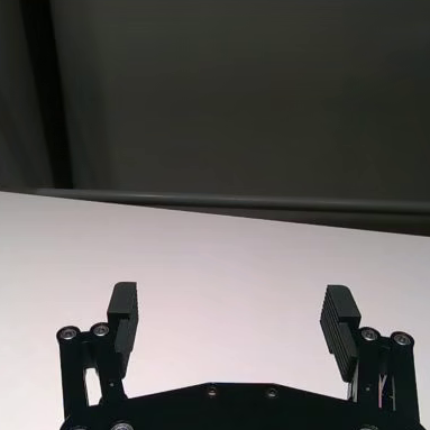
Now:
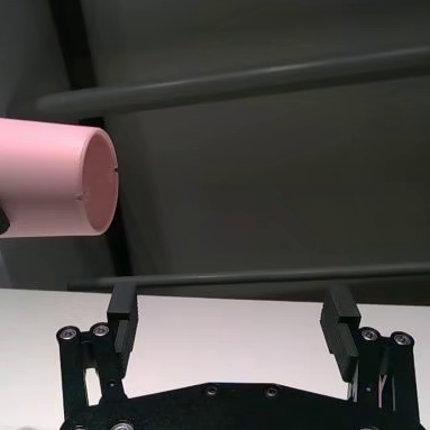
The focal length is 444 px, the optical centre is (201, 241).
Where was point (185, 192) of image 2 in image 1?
[137, 95]
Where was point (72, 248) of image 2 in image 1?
[5, 147]
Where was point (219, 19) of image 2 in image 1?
out of view
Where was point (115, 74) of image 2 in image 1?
out of view
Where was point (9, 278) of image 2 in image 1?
out of view
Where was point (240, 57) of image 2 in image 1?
out of view
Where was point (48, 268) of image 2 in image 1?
out of view
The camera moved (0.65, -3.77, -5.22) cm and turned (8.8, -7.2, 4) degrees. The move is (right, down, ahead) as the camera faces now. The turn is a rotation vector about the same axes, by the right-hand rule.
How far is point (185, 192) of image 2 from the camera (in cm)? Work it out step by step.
Same point in image 1: (137, 95)
Lens distortion: small
Corrected for the turn = (137, 95) rotated by (-8.8, 7.2, -4) degrees = (187, 171)
Disparity in y = 171 - 192 = -21 px
Pixels from centre = 171 - 241 = -70 px
Depth = (focal length · move down - pixels from centre · move ahead) / disparity = (444 · (-3.77) - (-70) · (-5.22)) / (-21) = (-1673.88 - 365.4) / (-21) = -2039.28 / (-21) = 97.1 cm
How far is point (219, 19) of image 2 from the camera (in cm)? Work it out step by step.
Same point in image 1: out of view, so can't triangulate
Depth ≈ 82.4 cm
